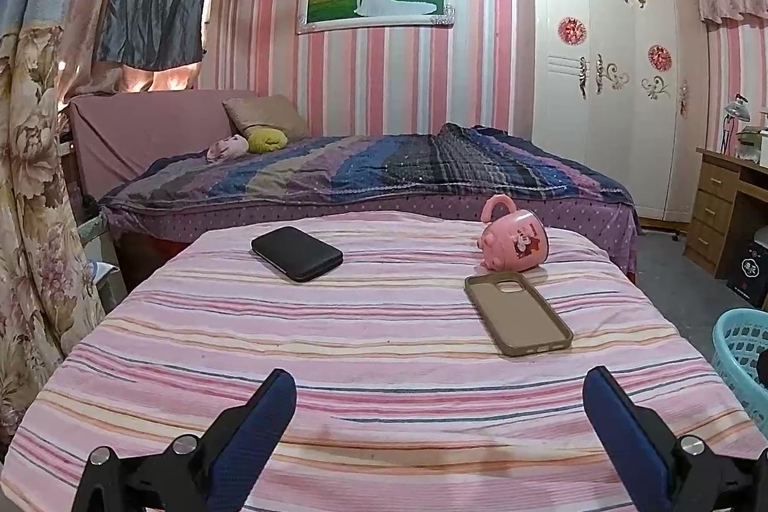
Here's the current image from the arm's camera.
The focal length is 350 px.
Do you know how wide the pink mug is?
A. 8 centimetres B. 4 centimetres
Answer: A.
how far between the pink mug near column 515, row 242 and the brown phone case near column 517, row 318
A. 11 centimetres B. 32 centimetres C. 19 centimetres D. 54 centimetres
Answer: A.
